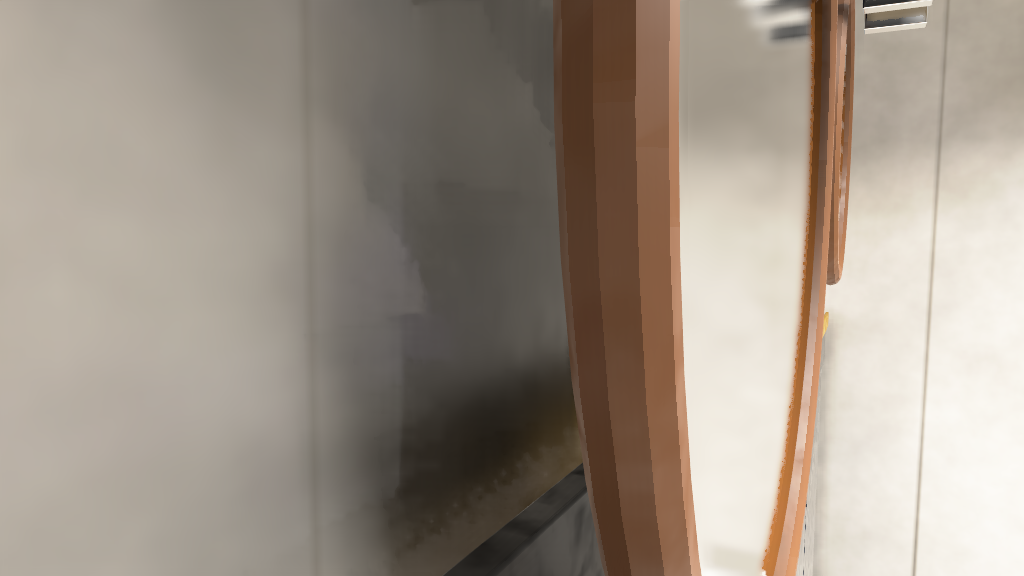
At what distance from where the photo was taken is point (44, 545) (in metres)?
0.173

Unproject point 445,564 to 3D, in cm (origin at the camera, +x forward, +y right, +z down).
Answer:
(34.2, -3.3, 13.8)

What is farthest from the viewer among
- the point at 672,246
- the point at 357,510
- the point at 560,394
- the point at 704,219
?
the point at 560,394

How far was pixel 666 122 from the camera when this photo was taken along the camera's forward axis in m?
0.136

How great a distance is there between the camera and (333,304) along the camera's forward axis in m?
0.262

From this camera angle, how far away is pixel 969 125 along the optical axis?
5.666 ft

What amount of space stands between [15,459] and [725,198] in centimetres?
22.8

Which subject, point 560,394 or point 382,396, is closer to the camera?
point 382,396

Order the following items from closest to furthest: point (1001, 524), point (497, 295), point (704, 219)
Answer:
point (704, 219)
point (497, 295)
point (1001, 524)

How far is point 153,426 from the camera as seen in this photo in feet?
0.649

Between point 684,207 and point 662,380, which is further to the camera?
point 684,207

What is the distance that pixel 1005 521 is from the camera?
1755mm

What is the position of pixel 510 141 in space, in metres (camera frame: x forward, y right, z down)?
(0.383, -0.001, -0.082)

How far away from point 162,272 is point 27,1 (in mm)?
74

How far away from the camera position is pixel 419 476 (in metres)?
0.319

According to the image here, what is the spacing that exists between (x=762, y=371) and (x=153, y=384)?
0.289 m

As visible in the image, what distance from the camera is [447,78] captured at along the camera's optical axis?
324 mm

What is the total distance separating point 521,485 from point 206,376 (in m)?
0.244

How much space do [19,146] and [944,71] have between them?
205.9 cm

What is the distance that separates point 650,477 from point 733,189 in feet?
0.480

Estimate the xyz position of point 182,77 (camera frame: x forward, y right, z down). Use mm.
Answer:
(201, -97, -62)

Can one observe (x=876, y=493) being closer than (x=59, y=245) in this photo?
No

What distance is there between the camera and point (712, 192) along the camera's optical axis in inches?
9.07
